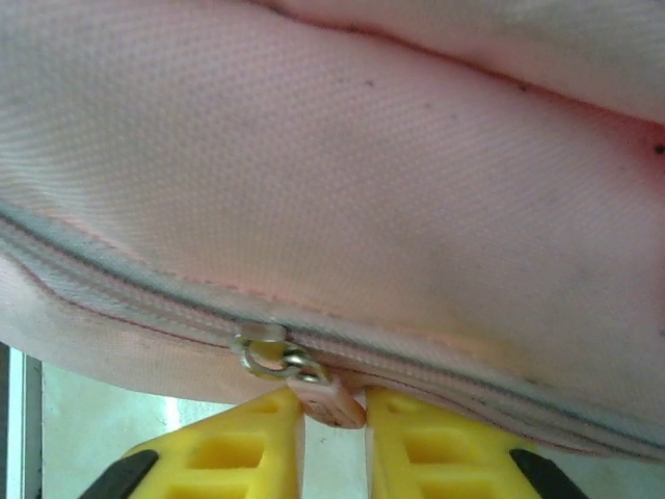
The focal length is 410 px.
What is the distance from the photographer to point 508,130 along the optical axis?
0.182 ft

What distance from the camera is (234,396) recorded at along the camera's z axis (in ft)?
0.327

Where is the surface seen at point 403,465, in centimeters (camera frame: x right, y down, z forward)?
(1.1, 3.1, 6.0)

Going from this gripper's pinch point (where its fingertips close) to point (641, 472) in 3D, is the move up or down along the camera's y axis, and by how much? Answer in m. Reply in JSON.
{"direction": "down", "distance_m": 0.048}

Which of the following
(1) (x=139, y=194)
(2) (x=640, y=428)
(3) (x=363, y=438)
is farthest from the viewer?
(3) (x=363, y=438)

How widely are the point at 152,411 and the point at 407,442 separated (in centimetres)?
14.1

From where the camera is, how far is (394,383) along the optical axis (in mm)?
83

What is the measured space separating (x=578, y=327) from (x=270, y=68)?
6.5 cm

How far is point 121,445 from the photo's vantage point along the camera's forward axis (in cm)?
16.9

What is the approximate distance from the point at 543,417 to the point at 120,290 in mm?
85

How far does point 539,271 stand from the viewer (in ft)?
0.213

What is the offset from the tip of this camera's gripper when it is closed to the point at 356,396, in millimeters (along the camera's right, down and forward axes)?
(5, -4, -3)

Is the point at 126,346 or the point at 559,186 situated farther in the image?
the point at 126,346

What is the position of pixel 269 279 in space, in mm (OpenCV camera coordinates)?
(-11, 4, 71)

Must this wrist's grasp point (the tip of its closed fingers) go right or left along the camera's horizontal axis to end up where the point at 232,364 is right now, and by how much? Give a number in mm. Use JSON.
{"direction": "left", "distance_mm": 22}

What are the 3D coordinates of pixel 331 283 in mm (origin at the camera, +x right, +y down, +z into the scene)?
(0, 5, 70)

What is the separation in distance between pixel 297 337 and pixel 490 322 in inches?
1.39

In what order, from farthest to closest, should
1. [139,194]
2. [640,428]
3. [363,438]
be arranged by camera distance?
[363,438]
[640,428]
[139,194]

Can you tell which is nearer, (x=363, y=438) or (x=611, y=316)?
(x=611, y=316)

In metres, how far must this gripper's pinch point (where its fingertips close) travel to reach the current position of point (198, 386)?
0.033

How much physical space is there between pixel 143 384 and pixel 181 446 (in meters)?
0.038

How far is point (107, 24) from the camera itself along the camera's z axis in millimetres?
45

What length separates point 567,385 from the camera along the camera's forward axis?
0.079m

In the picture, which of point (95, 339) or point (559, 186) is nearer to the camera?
point (559, 186)

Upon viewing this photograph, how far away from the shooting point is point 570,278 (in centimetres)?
6.5

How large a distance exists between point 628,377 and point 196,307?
0.264ft

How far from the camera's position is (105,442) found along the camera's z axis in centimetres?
17.0
